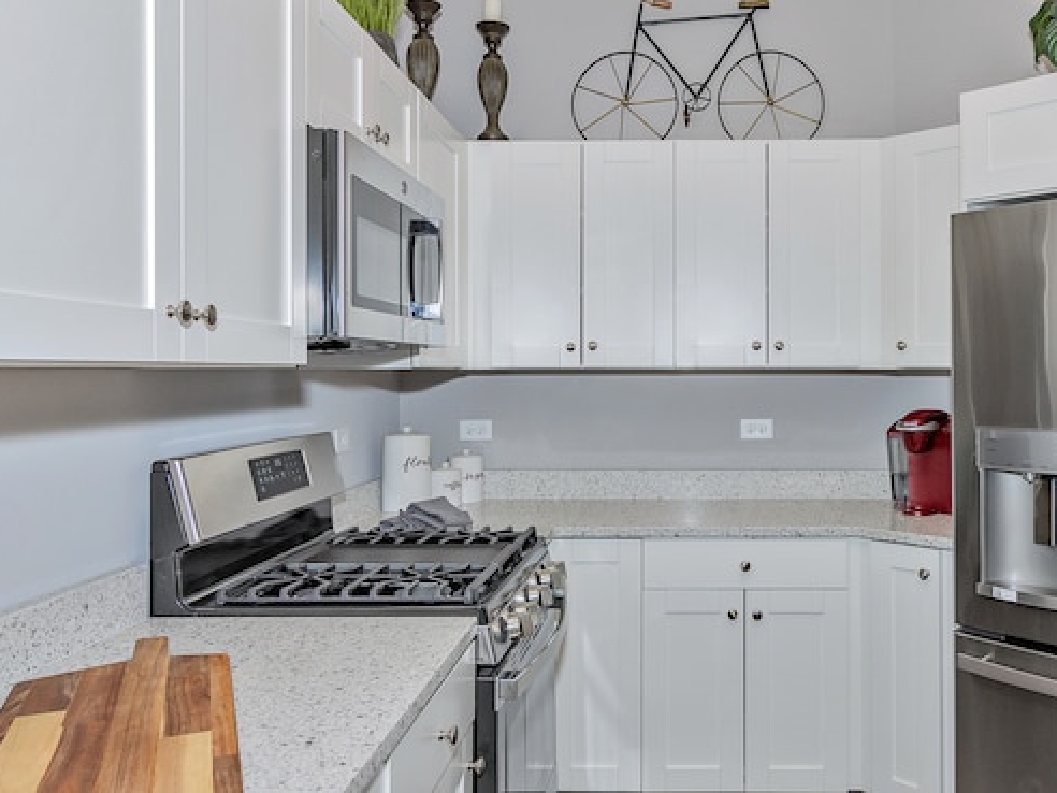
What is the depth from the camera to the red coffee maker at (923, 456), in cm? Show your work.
Opposite edges: (919, 408), (918, 515)
Actual size across the line of sight ≈ 34.4 cm
Apparent size = √((919 - 918)² + (515 - 408)²) = 107 px
Focal length ≈ 880 px
Depth = focal length · actual size / apparent size = 880 · 34.4 / 107 = 282.9 cm
